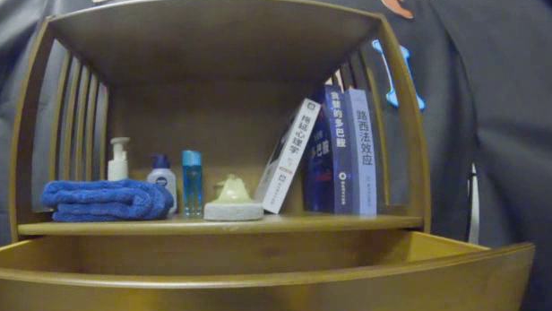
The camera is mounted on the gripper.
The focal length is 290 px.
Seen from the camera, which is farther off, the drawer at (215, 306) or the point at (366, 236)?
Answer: The point at (366, 236), by depth.
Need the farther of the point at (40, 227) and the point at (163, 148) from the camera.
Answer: The point at (163, 148) sits farther back.
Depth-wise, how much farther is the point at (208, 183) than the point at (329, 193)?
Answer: Approximately 13.0 centimetres.
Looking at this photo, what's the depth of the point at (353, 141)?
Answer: Its depth is about 50.9 centimetres.
